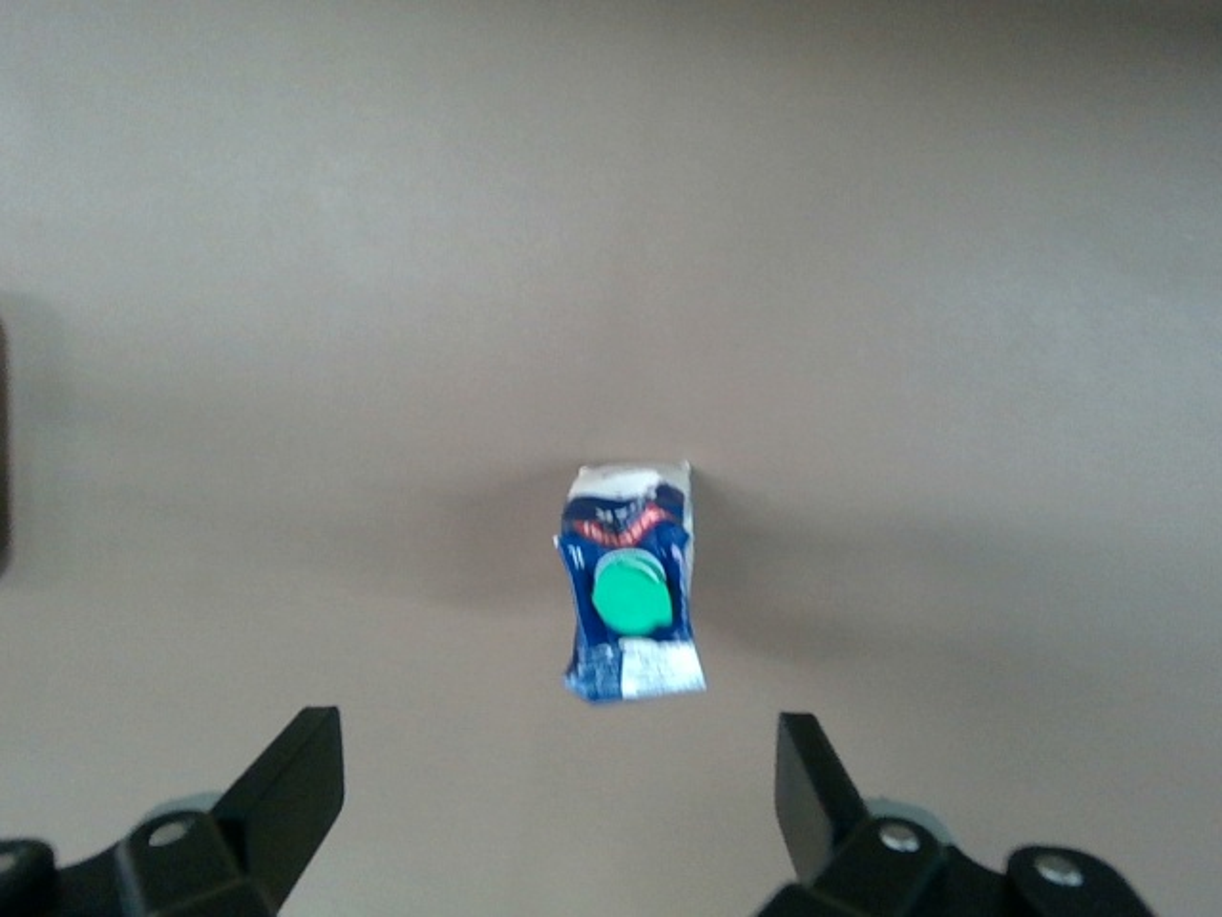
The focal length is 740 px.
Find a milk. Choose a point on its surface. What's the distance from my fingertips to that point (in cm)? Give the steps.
Where the fingertips would meet: pixel (567, 730), depth ~ 16.4 cm
Milk: pixel (631, 583), depth ~ 31.2 cm
Forward = object depth - fingertip depth = 31.2 - 16.4 = 14.8 cm
Right of the fingertips ~ 1.7 cm
Down from the fingertips ~ -0.8 cm
Distance = sqrt(forward**2 + right**2 + down**2) = sqrt(14.8**2 + 1.7**2 + (-0.8)**2) = 14.9 cm
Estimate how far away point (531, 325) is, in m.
0.491
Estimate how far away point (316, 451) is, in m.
0.515
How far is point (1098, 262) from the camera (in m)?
0.461
